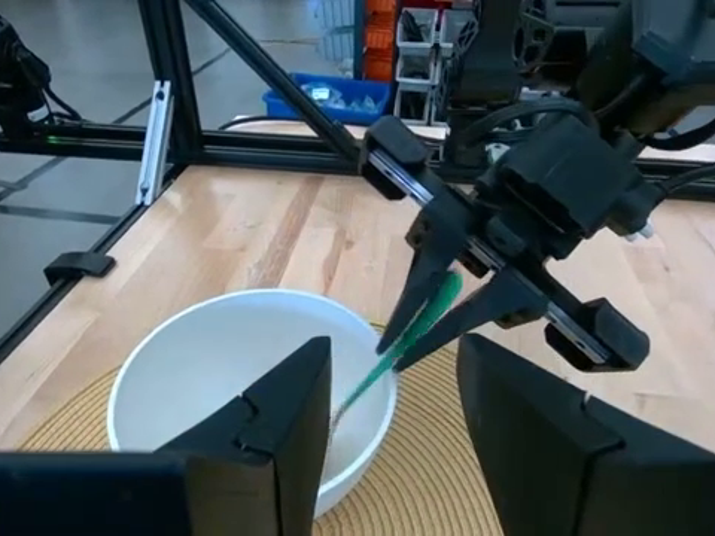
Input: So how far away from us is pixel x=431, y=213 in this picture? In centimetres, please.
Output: 24.4 centimetres
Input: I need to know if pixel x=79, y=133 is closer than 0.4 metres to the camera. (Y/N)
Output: N
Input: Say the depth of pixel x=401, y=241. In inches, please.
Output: 19.4 inches
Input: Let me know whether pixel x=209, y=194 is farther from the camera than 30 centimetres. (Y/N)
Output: Y
